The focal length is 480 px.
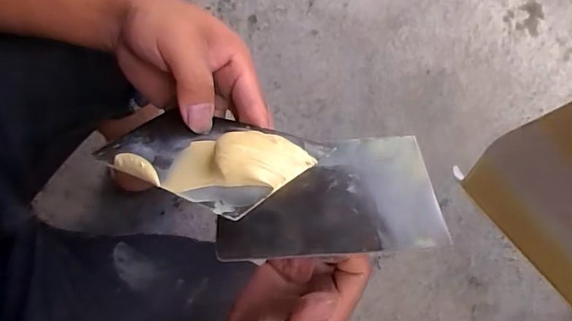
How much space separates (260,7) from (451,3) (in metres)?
0.381

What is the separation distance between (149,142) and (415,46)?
0.737 meters

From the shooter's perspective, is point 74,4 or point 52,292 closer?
point 74,4

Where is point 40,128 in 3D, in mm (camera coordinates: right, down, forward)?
(-238, -31, 461)

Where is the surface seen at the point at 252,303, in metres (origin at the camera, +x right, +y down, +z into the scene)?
(-0.025, 0.107, 0.356)

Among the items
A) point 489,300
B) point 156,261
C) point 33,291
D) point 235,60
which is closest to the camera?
point 235,60

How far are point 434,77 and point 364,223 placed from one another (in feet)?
2.306

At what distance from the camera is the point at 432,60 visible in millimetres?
928

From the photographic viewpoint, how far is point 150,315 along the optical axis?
1.557 feet

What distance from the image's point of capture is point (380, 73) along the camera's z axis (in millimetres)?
894

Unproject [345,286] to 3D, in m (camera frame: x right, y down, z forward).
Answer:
(0.039, 0.082, 0.311)

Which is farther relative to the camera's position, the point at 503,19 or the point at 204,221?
the point at 503,19

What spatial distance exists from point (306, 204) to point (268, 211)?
24 millimetres

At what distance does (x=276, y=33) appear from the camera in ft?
3.009

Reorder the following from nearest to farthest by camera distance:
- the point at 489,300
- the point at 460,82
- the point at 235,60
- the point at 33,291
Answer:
the point at 235,60, the point at 33,291, the point at 489,300, the point at 460,82

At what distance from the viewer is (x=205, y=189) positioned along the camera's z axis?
25.3 centimetres

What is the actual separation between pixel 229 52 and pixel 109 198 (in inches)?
25.27

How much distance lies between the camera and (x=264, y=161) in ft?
0.826

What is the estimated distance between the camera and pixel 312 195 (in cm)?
29.6

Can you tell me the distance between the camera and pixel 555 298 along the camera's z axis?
81.1 centimetres

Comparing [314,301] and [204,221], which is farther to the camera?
[204,221]

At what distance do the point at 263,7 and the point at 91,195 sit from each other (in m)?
0.492

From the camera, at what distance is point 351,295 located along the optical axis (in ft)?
1.019
